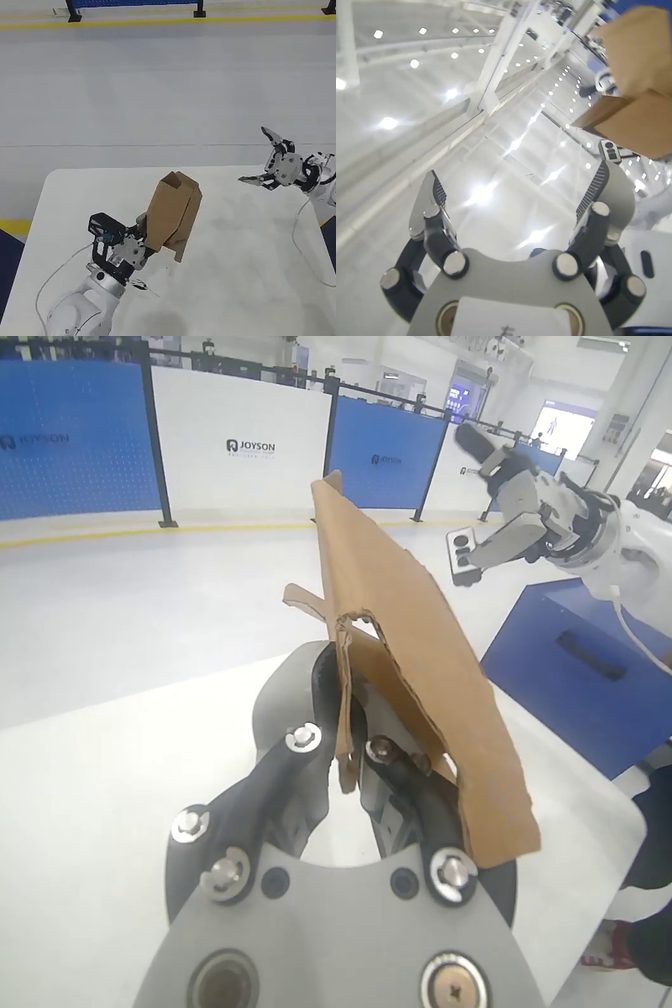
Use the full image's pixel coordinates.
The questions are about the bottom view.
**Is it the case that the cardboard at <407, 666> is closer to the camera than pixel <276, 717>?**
Yes

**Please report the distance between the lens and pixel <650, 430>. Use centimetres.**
Roughly 383.9 cm from the viewpoint.

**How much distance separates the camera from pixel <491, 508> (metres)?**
Looks like 4.263 m.

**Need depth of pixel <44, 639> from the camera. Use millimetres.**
I'd estimate 1469 mm.

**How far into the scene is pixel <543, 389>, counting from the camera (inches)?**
Roughly 185.8 in from the viewpoint.

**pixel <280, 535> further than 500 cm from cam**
No

